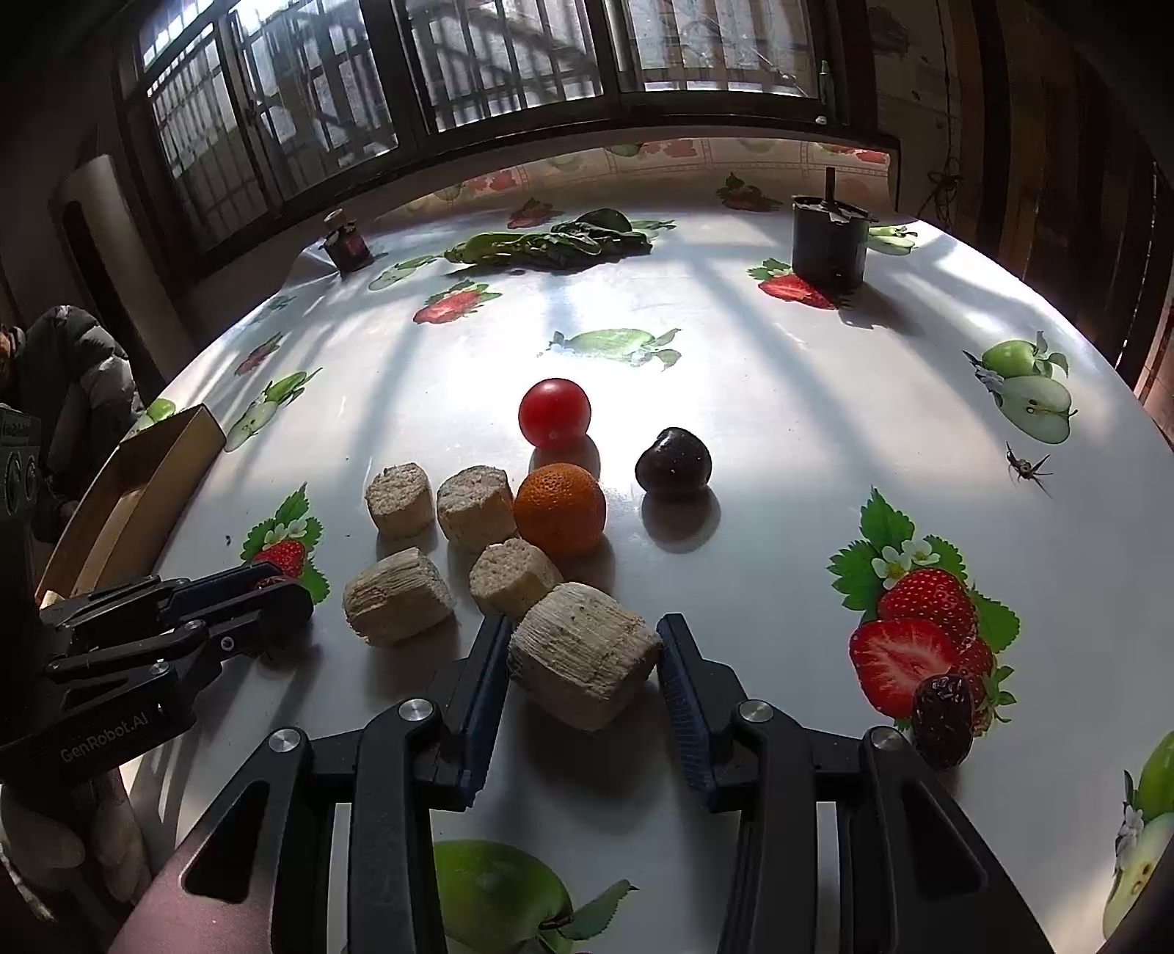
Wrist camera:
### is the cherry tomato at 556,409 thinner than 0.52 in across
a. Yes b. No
b

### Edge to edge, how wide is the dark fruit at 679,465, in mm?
22 mm

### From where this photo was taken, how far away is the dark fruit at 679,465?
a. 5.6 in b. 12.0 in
a

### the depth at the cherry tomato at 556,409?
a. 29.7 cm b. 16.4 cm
b

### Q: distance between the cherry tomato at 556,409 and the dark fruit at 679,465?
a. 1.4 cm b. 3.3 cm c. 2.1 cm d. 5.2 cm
d

